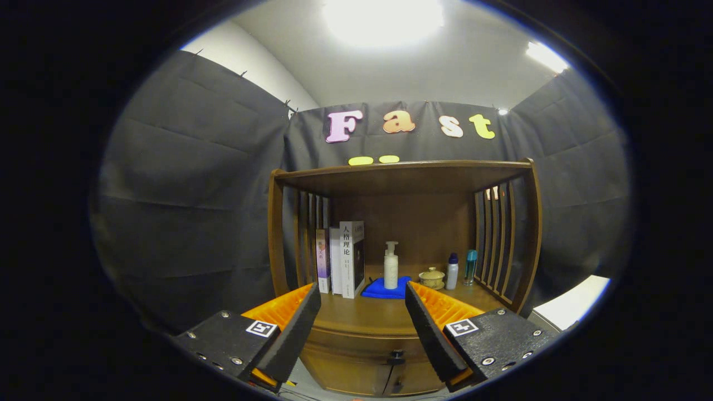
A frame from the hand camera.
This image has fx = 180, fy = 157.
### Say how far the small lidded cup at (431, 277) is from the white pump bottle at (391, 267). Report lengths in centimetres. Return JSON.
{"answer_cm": 13.0}

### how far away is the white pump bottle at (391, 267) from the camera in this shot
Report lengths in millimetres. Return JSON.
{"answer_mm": 520}

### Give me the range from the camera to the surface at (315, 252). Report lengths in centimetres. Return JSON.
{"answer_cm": 52.1}

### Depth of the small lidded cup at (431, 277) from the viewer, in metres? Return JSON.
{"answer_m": 0.478}

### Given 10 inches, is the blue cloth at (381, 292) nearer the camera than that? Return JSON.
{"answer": false}

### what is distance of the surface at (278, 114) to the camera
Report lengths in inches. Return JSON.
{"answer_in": 46.0}

